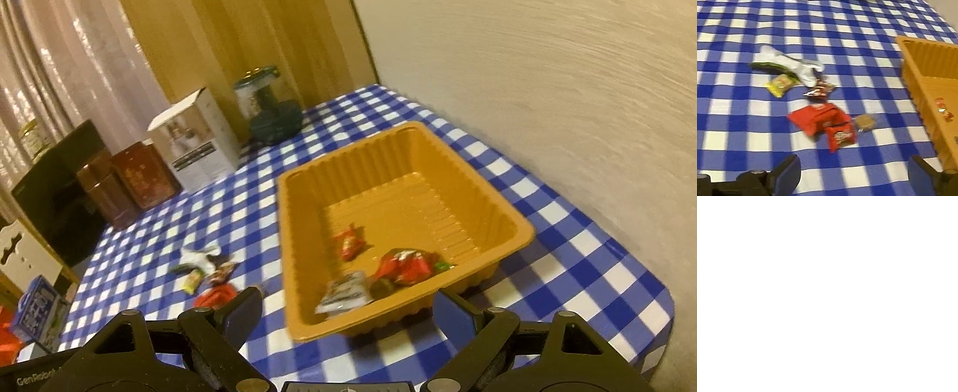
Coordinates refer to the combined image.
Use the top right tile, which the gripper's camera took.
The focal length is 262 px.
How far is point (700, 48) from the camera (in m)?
0.39
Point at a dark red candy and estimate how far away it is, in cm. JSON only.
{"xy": [821, 89], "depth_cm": 37.0}
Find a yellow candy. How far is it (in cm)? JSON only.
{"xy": [781, 83], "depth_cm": 36.8}
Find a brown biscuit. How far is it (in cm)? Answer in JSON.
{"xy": [866, 122], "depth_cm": 35.0}
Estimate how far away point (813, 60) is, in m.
0.40
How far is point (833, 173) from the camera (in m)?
0.29
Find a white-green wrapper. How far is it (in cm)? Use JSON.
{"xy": [789, 63], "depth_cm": 38.4}
